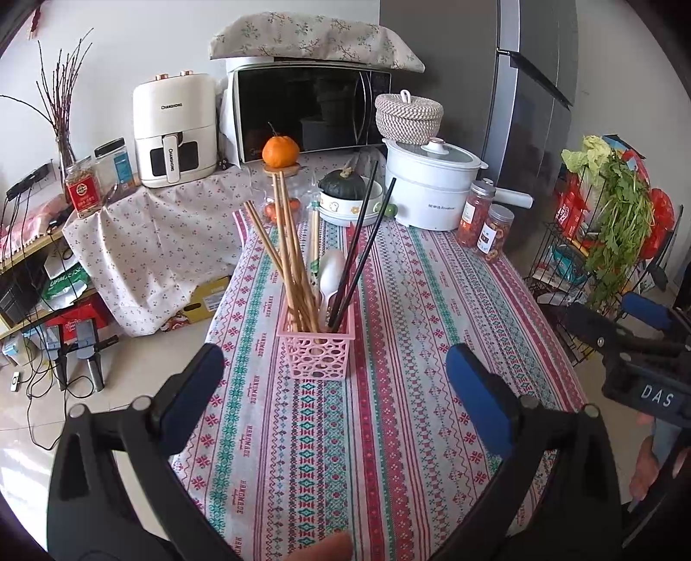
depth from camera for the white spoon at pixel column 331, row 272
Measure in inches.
11.6 in

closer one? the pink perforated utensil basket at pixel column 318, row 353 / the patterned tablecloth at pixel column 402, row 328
the pink perforated utensil basket

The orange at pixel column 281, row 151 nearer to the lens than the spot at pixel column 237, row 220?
yes

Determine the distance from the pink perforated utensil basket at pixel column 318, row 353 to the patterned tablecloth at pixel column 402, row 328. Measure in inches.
6.2 in

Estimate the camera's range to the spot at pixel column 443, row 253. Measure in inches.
20.8 in

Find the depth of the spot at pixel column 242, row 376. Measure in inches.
12.2 in

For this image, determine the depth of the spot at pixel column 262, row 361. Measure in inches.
13.1 in

